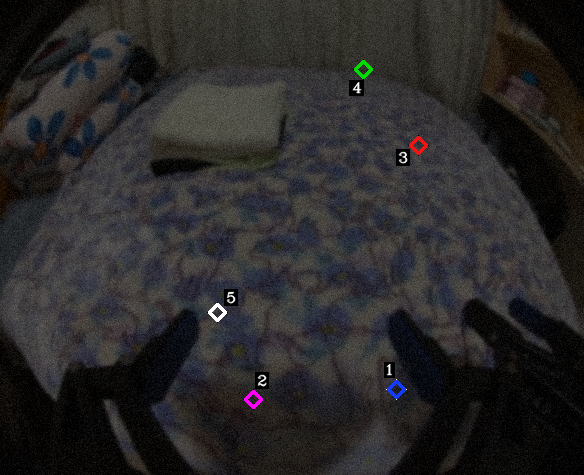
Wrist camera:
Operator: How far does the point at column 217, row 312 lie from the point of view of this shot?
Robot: 23.3 centimeters.
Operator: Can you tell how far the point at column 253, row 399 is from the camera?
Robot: It's about 17.1 centimeters away.
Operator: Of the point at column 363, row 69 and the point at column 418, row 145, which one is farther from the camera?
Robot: the point at column 363, row 69
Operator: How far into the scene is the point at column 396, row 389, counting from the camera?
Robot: About 17.8 centimeters.
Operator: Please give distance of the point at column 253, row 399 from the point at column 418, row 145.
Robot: roughly 65.3 centimeters
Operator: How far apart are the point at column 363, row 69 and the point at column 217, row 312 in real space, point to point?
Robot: They're about 147.3 centimeters apart.
